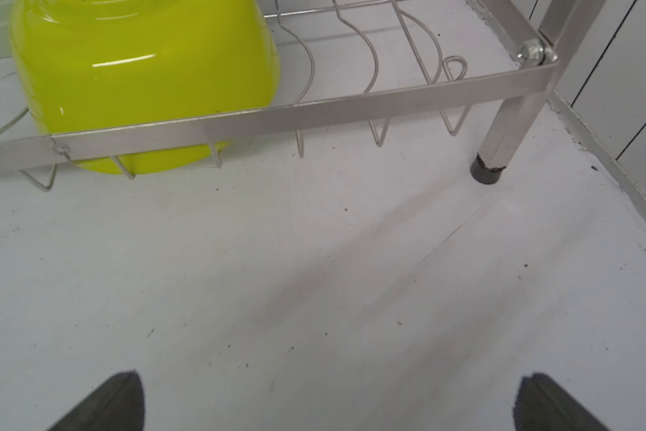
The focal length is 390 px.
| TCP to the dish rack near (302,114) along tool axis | 7.1 centimeters. |
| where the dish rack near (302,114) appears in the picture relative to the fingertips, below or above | Above. |
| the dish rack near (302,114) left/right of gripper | Left. |
